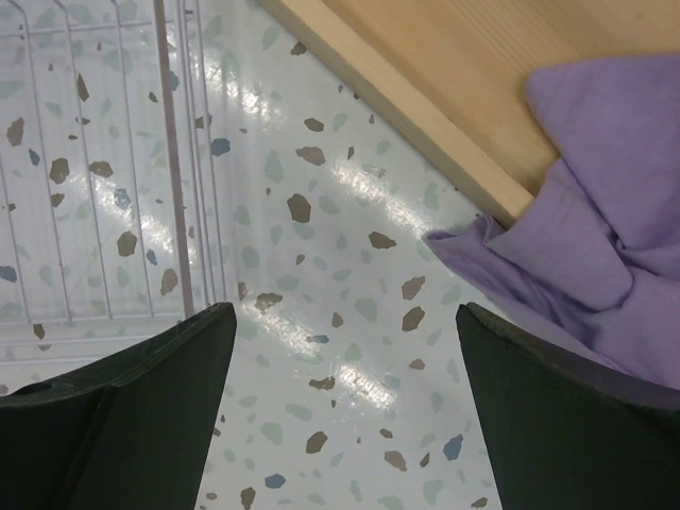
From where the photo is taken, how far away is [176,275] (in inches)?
12.01

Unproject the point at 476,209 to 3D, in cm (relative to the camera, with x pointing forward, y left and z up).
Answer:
(29.1, -8.9, 3.6)

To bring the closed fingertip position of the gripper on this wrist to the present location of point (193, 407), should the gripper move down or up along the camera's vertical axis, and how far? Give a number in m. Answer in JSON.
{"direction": "down", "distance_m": 0.021}

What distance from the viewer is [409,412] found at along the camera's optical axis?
1.018ft

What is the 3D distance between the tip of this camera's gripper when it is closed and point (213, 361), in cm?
4.7

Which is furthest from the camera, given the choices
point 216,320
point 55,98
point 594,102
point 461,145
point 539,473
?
point 55,98

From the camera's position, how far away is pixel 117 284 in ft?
1.008

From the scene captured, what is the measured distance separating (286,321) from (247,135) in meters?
0.135

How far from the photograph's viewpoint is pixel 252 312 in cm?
30.6

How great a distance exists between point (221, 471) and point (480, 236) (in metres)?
0.261

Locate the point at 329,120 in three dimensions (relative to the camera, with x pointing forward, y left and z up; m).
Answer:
(0.289, 0.013, 0.098)

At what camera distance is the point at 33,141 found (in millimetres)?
298

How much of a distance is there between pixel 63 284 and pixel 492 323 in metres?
0.317

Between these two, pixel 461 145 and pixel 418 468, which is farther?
pixel 418 468

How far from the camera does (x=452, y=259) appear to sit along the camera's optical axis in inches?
11.38

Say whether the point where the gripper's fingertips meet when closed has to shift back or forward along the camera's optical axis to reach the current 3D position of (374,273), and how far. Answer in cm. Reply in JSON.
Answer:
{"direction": "forward", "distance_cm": 15.0}

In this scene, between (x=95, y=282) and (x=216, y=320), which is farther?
(x=95, y=282)

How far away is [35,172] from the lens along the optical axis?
0.985 feet

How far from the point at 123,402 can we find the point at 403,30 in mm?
279

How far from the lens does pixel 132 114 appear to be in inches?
11.55

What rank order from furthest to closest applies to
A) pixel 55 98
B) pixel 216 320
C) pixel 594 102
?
1. pixel 55 98
2. pixel 594 102
3. pixel 216 320

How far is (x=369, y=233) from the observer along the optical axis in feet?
0.973

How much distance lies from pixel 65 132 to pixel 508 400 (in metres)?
0.335

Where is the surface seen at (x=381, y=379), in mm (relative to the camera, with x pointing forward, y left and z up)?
(308, -25, -87)

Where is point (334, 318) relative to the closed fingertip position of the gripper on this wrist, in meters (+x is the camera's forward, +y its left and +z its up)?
(0.155, 0.009, -0.023)

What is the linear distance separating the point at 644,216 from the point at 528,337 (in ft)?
0.726
